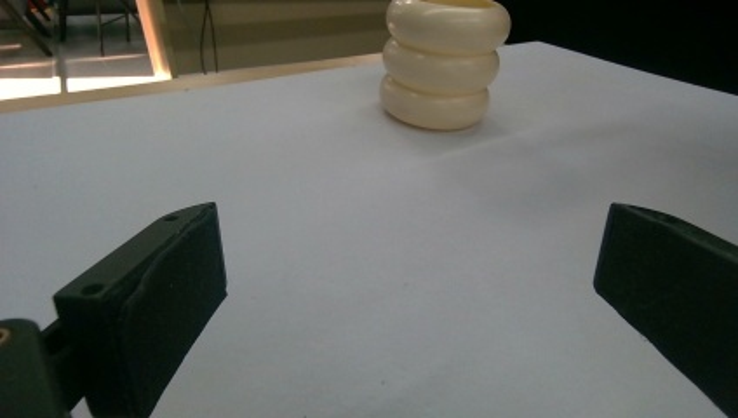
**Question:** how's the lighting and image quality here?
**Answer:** It's a bit dim and slightly soft and grainy, with a bright patch of floor at the top left.

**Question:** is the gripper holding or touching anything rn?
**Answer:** No, nothing between the jaws.

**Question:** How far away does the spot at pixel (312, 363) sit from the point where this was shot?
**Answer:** About 152 mm.

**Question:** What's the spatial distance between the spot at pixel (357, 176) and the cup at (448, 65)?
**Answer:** About 121 mm.

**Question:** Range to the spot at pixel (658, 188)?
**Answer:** About 285 mm.

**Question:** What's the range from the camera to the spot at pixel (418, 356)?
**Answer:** About 158 mm.

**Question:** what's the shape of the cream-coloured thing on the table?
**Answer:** It's roughly cylindrical with three rounded, bulging rings stacked up.

